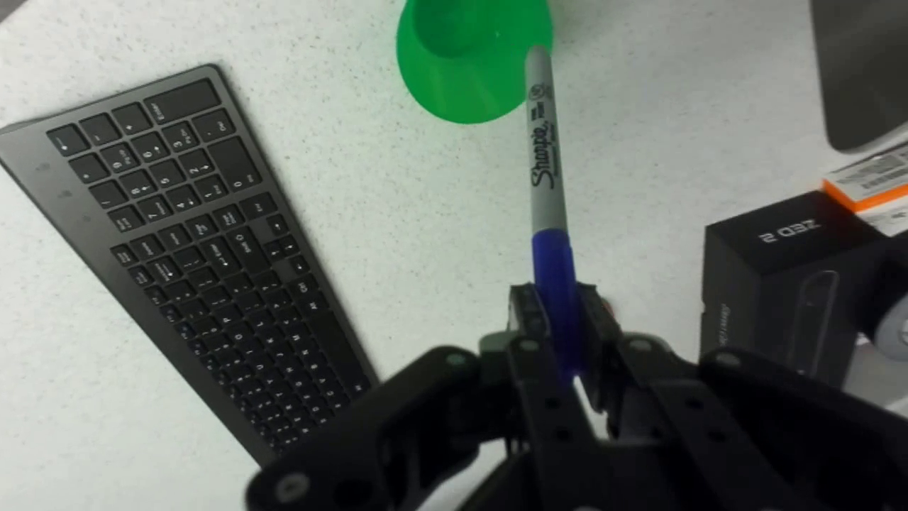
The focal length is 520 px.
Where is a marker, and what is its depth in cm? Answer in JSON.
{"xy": [553, 256], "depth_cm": 17.1}
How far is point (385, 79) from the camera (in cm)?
33.0
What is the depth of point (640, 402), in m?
0.11
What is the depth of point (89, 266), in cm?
35.4
